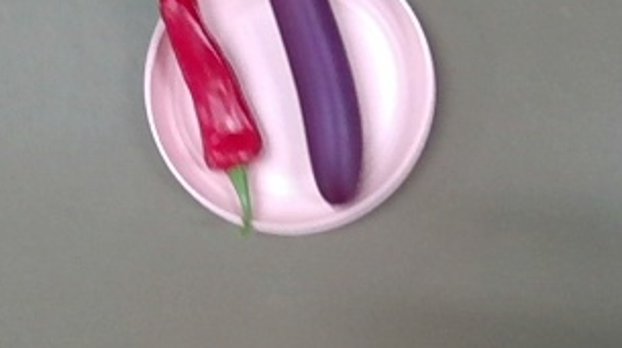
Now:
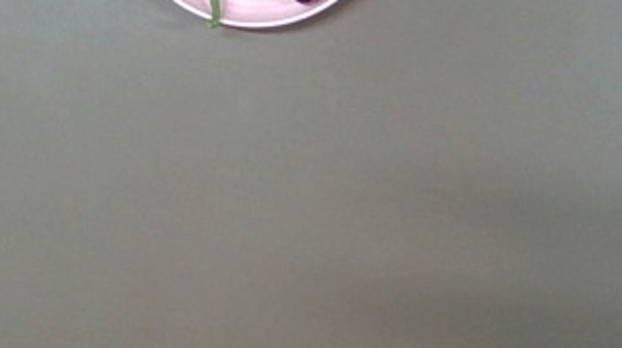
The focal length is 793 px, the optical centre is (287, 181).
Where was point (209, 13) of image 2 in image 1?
[240, 217]
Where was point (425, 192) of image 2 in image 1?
out of view
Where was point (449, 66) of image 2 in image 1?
[490, 265]
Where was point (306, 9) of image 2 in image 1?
[340, 210]
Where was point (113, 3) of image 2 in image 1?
[144, 199]
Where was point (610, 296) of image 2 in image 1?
out of view
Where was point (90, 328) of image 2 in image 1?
out of view
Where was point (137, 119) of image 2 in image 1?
[167, 316]
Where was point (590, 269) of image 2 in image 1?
out of view
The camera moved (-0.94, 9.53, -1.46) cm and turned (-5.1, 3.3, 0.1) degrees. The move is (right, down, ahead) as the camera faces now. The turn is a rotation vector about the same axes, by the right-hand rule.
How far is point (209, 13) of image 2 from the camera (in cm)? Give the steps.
In image 1: (240, 217)
Lens distortion: small
With the camera's turn undone = (240, 217) rotated by (5.1, -3.3, -0.1) degrees = (194, 146)
Disparity in y = 146 - 13 = 133 px
Pixels from centre = 146 - 181 = -35 px
Depth = (focal length × move down - pixels from centre × move ahead) / disparity = (793 × 9.53 - (-35) × (-1.46)) / 133 = (7557.29 - 51.1) / 133 = 7506.19 / 133 = 56.4 cm
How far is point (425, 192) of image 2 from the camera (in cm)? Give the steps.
In image 1: out of view, so can't triangulate
Depth ≈ 60.3 cm
